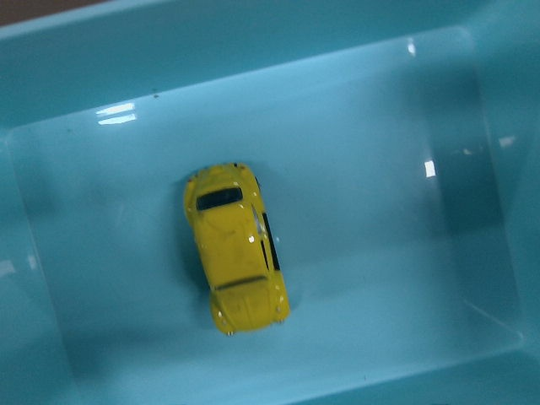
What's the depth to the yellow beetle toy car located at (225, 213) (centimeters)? 22.0 cm
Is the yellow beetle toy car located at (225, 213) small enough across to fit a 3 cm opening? No
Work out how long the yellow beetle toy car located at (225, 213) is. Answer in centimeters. 10.1 cm
